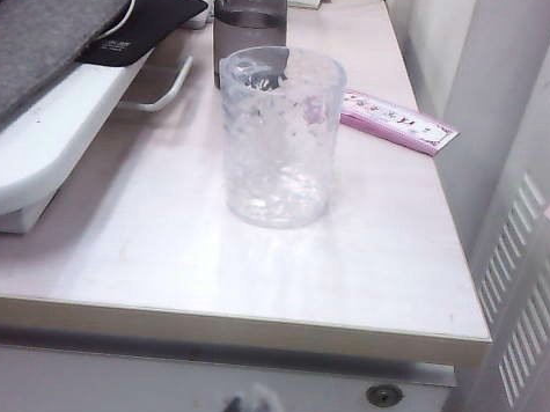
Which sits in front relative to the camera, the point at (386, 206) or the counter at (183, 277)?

the counter at (183, 277)

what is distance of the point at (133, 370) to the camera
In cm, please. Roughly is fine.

35 cm

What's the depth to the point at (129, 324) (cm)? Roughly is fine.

31 cm

